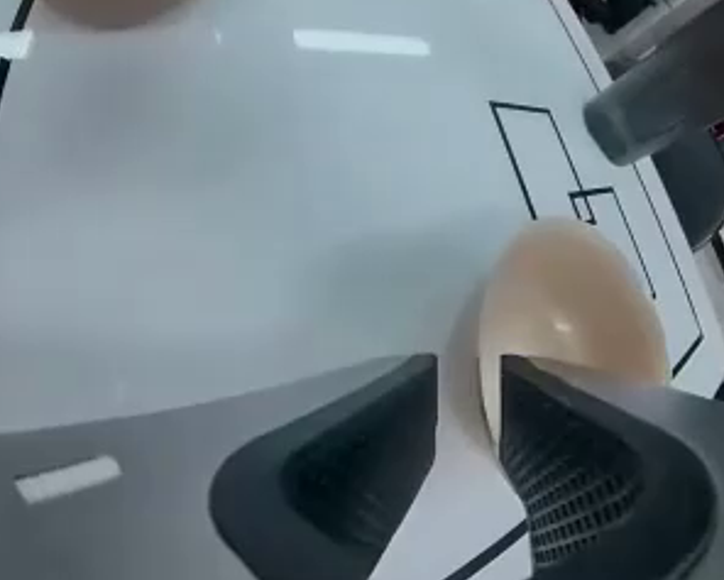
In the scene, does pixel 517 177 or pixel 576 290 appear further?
pixel 517 177

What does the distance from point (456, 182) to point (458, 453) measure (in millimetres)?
131

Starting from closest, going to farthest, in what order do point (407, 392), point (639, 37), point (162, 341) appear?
point (407, 392), point (162, 341), point (639, 37)

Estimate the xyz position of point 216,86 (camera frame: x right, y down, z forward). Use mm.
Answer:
(-68, -82, 146)

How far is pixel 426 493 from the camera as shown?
0.150m

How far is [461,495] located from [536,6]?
1.394 feet

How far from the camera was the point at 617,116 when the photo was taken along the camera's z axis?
0.748 feet

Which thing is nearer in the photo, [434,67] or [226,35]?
[226,35]

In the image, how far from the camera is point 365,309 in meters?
0.156

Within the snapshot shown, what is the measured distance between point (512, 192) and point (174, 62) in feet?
0.619

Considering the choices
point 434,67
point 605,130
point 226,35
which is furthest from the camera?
point 605,130

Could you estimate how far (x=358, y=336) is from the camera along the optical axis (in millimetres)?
153

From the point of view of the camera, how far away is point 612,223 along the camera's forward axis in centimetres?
23.8

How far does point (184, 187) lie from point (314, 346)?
0.075 meters

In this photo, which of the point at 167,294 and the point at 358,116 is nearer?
the point at 167,294

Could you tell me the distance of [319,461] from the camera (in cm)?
8.2

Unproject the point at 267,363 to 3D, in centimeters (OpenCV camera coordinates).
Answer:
(-3.3, 2.6, 13.9)

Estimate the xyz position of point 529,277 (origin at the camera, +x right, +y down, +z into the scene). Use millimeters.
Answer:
(68, -2, 145)

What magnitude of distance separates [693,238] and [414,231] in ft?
2.112

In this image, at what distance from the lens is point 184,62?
14.1 cm

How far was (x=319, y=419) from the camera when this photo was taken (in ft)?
0.270

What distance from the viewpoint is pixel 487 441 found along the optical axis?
165 mm

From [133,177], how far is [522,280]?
15.5 centimetres
